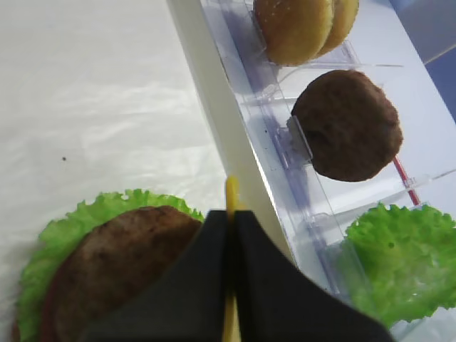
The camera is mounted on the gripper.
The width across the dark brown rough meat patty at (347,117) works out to 7 cm.
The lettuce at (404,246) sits 26 cm from the camera.
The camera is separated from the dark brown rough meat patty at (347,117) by 27 cm.
